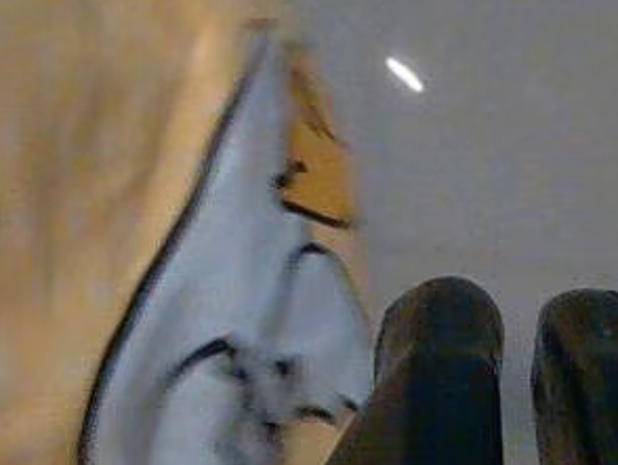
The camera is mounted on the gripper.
distance camera the point at x=158, y=219
a: 116.2 centimetres b: 36.3 centimetres c: 64.9 centimetres
=> b
distance camera the point at x=213, y=442
a: 21.7 centimetres b: 36.1 centimetres
=> b
distance camera the point at x=509, y=87
a: 41.5 centimetres b: 90.2 centimetres
=> b
distance camera the point at x=255, y=310
a: 66.1 centimetres b: 38.2 centimetres
=> b
distance camera the point at x=297, y=306
a: 64.9 centimetres b: 105.1 centimetres c: 40.1 centimetres d: 24.8 centimetres
=> c
distance camera the point at x=320, y=417
a: 12.8 centimetres b: 22.5 centimetres c: 39.3 centimetres
=> c
How far off is the point at x=116, y=423 from whoever took this picture?
a: 17.0 centimetres b: 46.7 centimetres c: 23.8 centimetres d: 33.3 centimetres
=> d
